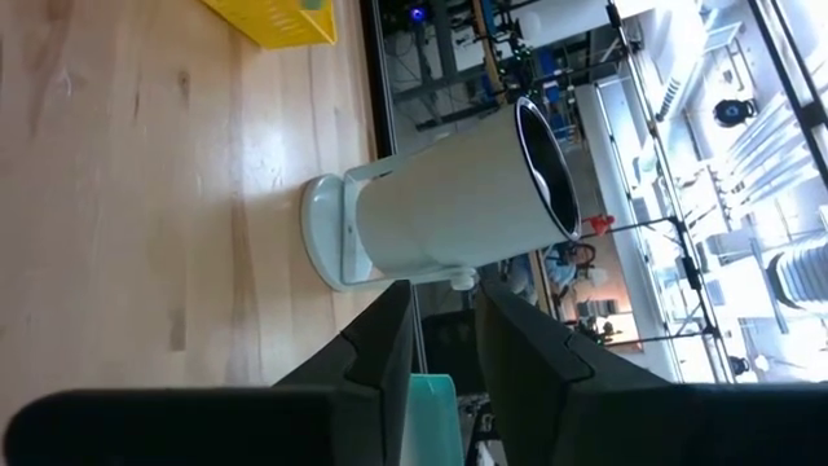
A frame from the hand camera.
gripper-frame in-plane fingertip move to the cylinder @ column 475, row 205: 32 mm to the right, 27 mm down
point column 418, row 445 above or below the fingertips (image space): below
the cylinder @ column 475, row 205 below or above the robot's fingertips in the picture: above
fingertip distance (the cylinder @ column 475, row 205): 177 mm
